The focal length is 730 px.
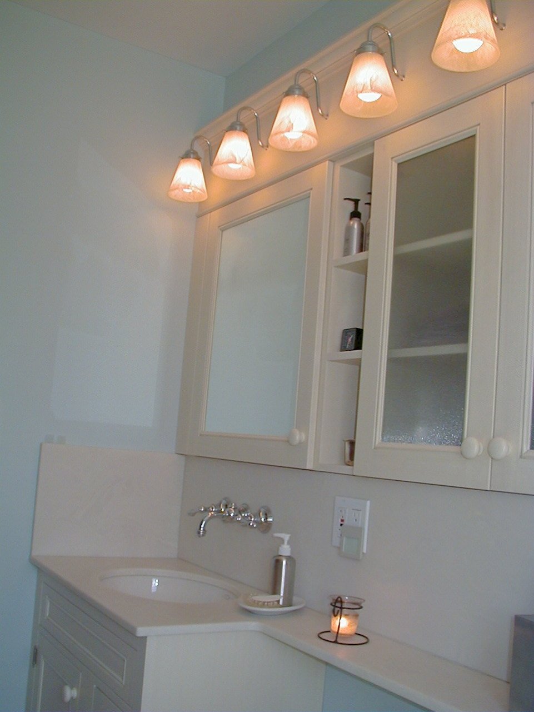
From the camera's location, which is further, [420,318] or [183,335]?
[183,335]

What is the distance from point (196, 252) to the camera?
2805mm

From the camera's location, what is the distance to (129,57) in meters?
2.78

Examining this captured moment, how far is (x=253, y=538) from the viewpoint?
2.33 m

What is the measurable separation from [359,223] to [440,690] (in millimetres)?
1184

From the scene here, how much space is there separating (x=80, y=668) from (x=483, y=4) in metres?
1.92

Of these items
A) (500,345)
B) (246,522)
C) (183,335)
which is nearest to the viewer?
(500,345)

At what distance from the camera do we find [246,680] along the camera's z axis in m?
1.80

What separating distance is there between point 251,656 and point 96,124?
6.30 ft

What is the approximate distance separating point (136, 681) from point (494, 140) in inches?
57.1

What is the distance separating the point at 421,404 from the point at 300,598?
742 millimetres

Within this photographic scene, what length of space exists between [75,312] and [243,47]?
1.18 meters

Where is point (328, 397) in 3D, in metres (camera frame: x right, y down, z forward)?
(0.17, 0.11, 2.01)

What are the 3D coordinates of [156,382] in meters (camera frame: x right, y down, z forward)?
(-0.42, 0.10, 2.74)

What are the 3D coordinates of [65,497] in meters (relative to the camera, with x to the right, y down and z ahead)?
(-0.70, 0.49, 2.53)

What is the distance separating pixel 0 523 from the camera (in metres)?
2.43

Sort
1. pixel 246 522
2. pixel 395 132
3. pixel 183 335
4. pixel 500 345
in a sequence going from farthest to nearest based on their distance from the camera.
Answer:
pixel 183 335 → pixel 246 522 → pixel 395 132 → pixel 500 345

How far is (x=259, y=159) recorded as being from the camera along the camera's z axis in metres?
2.43

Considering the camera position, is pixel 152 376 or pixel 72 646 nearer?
pixel 72 646

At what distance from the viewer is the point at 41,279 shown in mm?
2541

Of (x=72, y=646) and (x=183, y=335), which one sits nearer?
(x=72, y=646)

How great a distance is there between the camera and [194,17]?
8.43ft

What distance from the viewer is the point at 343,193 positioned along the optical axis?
2.08 metres
